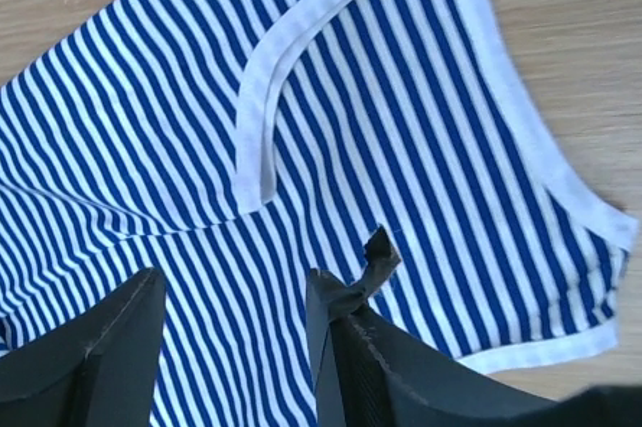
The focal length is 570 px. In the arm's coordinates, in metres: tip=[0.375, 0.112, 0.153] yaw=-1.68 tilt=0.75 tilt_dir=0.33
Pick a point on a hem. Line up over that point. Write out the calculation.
Hem: at (544, 157)
Spot straight below the gripper: (338, 195)
Error right in the picture ~ 0.086 m
Error up in the picture ~ 0.023 m
Picture right, in the arm's axes = (cos(yaw), sin(yaw)) = (cos(-1.68), sin(-1.68)) = (-0.109, -0.994)
Picture up, in the arm's axes = (-sin(yaw), cos(yaw)) = (0.994, -0.109)
Move = error right * picture right + error up * picture up = 0.086 * (-0.109, -0.994) + 0.023 * (0.994, -0.109) = (0.013, -0.088) m
Target = tip + move = (0.375, 0.112) + (0.013, -0.088) = (0.388, 0.024) m
Distance to move = sqrt(0.013**2 + (-0.088)**2) = 0.089 m
Lined up before the move (within 0.02 m)? 0.089 >= 0.02, so no
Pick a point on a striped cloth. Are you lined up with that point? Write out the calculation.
Striped cloth: at (303, 85)
Spot straight below the gripper: (338, 195)
Error right in the picture ~ -0.018 m
Error up in the picture ~ 0.051 m
Picture right, in the arm's axes = (cos(yaw), sin(yaw)) = (cos(-1.68), sin(-1.68)) = (-0.109, -0.994)
Picture up, in the arm's axes = (-sin(yaw), cos(yaw)) = (0.994, -0.109)
Move = error right * picture right + error up * picture up = -0.018 * (-0.109, -0.994) + 0.051 * (0.994, -0.109) = (0.053, 0.012) m
Target = tip + move = (0.375, 0.112) + (0.053, 0.012) = (0.428, 0.124) m
Distance to move = sqrt(0.053**2 + 0.012**2) = 0.054 m
Lined up (within 0.02 m)? 0.054 >= 0.02, so no
